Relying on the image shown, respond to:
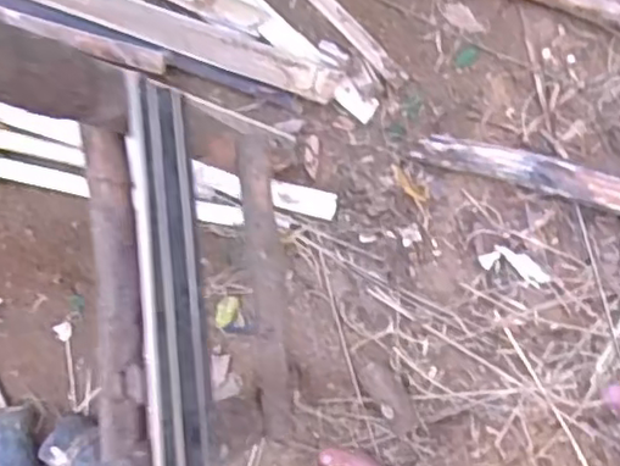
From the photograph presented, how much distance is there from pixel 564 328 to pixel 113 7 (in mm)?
908

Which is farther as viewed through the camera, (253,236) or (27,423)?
(27,423)

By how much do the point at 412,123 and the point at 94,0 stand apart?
1.915ft

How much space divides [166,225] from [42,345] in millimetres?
715

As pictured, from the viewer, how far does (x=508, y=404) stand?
1.18 metres

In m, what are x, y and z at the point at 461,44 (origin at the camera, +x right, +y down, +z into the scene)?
(0.244, -0.304, 1.198)

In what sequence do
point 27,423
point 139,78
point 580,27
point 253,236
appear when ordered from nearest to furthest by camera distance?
point 139,78
point 253,236
point 580,27
point 27,423

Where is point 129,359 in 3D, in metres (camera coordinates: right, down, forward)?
(-0.185, 0.129, 0.809)

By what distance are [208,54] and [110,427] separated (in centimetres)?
67.2

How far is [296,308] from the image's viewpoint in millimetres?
1257

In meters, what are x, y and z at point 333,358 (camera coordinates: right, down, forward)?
(0.040, 0.202, 1.253)

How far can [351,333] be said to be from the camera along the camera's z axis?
1.24 metres

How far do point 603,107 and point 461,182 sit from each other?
0.25m

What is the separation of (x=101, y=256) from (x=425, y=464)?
0.66m

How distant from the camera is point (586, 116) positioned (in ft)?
3.76

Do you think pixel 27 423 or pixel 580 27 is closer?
pixel 580 27

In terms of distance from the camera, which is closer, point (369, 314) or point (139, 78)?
point (139, 78)

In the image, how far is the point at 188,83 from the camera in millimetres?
1286

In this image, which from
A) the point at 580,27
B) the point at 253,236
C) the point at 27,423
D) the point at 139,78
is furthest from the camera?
the point at 27,423

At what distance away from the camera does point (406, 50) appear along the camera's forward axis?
4.016 ft

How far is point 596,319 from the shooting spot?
1.14 metres

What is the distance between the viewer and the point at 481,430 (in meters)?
1.19

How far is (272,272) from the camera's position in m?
0.97
